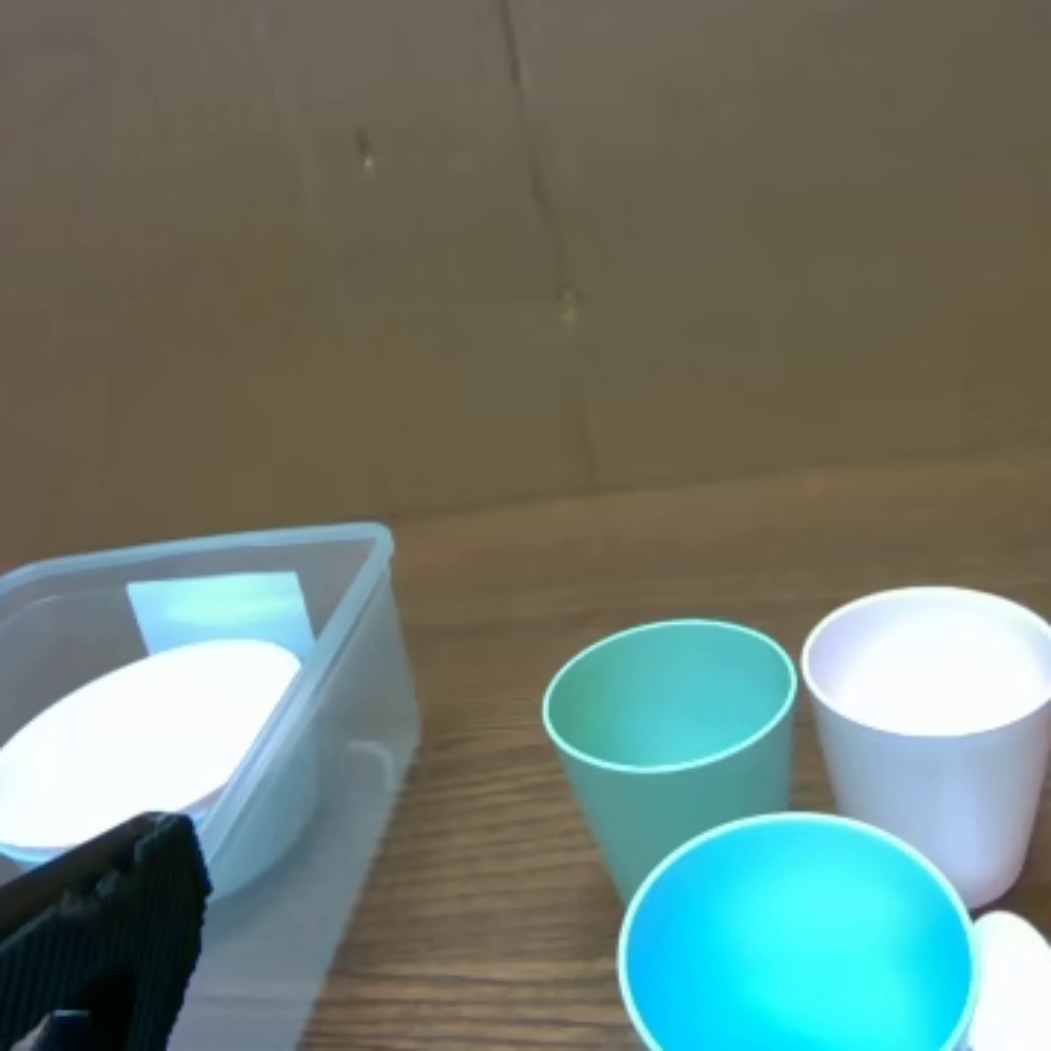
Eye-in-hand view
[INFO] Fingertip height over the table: 18.6 centimetres
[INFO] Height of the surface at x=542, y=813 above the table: 0.0 centimetres
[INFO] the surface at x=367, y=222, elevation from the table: 19.5 centimetres
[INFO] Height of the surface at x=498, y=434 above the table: 5.0 centimetres
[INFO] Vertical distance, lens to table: 25.8 centimetres
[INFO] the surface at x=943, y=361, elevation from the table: 6.3 centimetres
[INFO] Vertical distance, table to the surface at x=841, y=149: 19.4 centimetres
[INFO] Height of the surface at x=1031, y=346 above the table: 6.5 centimetres
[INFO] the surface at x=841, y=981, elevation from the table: 4.1 centimetres
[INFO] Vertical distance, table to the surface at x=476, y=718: 0.0 centimetres
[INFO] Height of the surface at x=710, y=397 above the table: 5.8 centimetres
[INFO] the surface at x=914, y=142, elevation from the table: 19.2 centimetres
